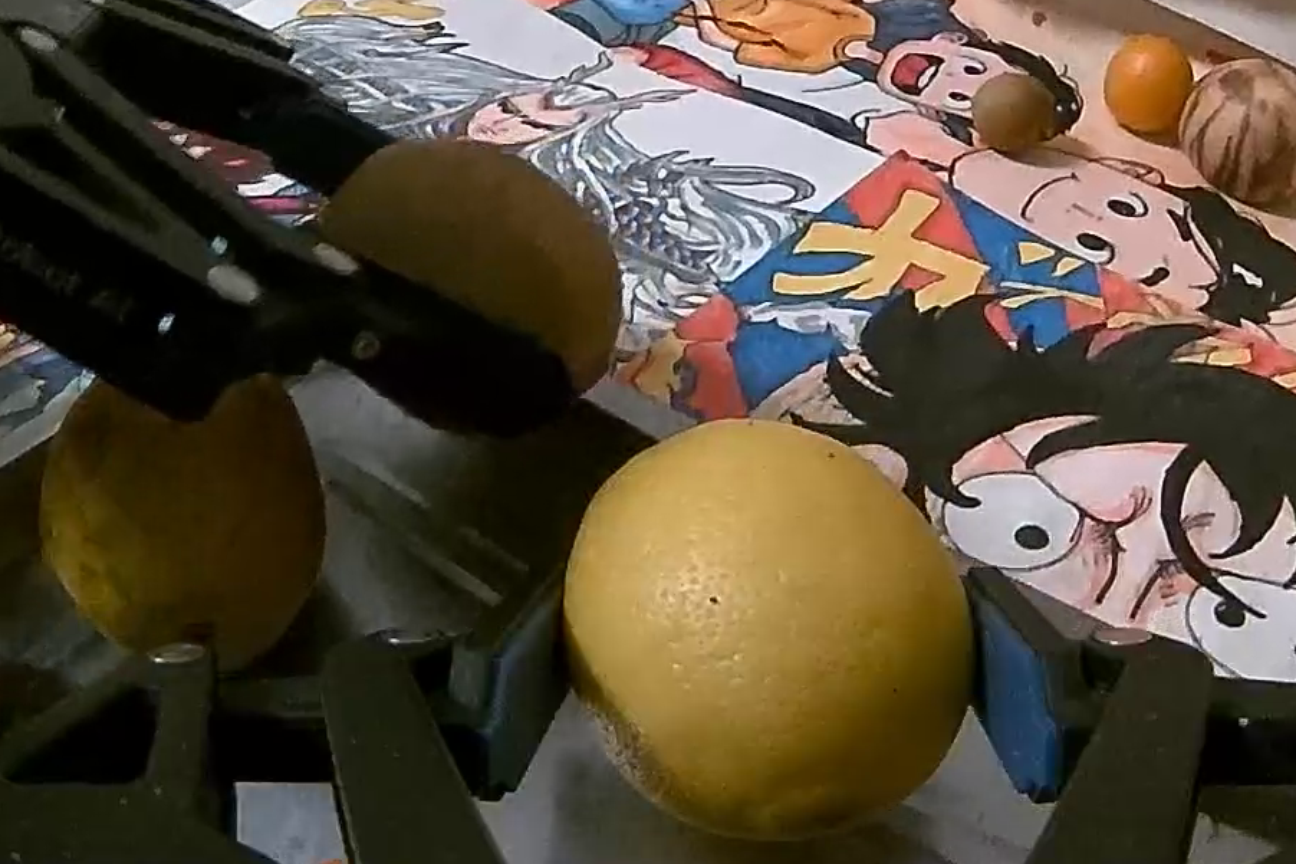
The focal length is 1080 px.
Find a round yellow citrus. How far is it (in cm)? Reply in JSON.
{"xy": [767, 628], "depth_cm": 11.2}
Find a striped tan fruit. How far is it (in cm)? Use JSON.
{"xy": [1255, 121], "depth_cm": 32.5}
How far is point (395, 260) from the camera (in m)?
0.18
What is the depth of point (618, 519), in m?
0.12
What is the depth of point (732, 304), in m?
0.27
